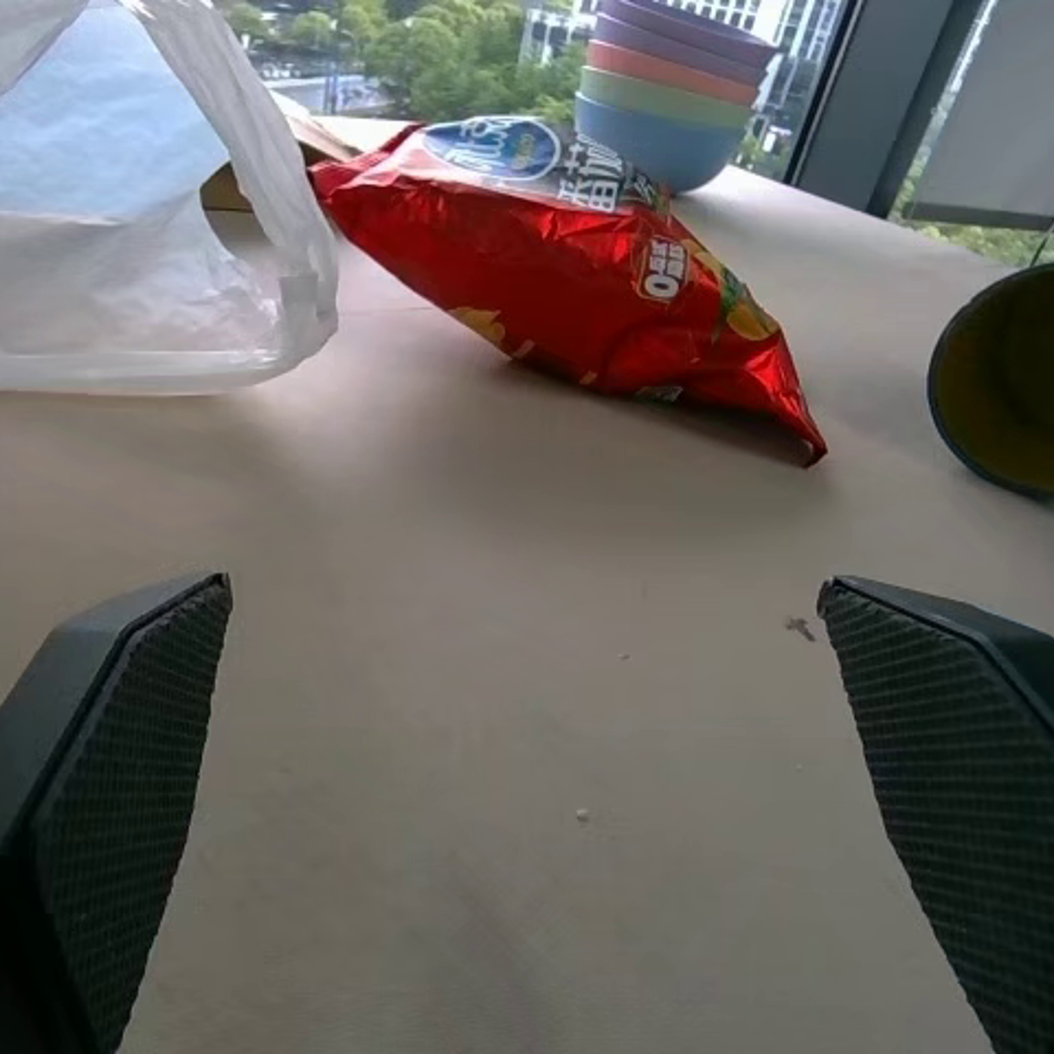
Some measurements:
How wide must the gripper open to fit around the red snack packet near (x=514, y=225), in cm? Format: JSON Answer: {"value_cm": 7.7}
